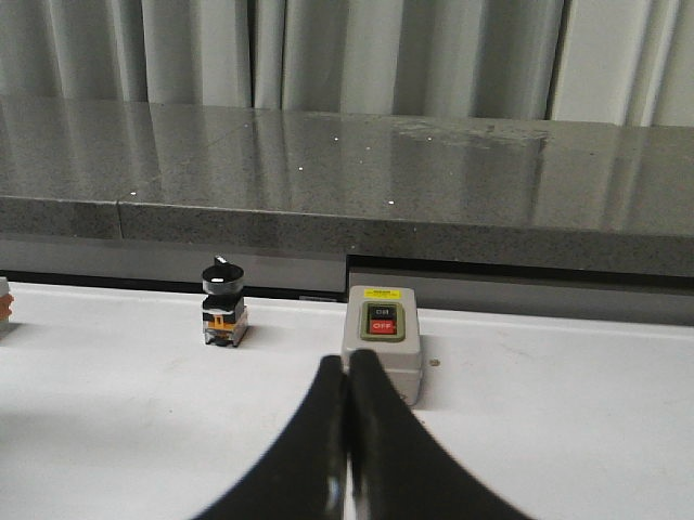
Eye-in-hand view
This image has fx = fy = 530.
The point at (641, 82) has a depth from the camera of 99.7 cm.
The distance from the camera to the point at (150, 355) is 44.7 cm.
Of the point at (359, 57) and the point at (452, 230), the one in front from the camera's view is the point at (452, 230).
The camera sees the point at (321, 37) at a depth of 108.3 cm.
